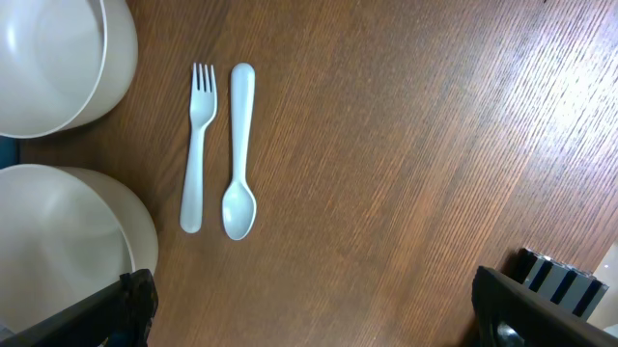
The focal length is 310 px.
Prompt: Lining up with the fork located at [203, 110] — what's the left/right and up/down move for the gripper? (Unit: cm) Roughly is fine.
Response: 10 cm to the left, 0 cm up

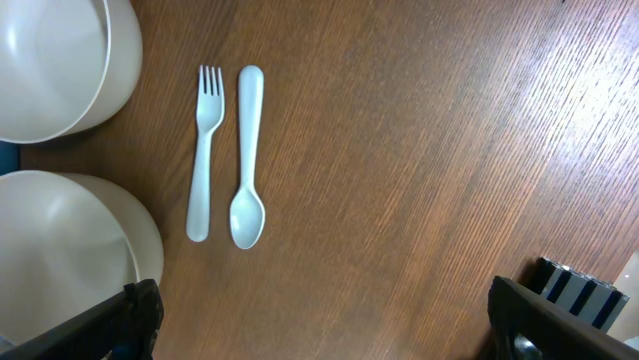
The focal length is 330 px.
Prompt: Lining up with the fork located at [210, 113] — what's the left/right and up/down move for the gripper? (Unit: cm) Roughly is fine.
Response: 10 cm to the left, 0 cm up

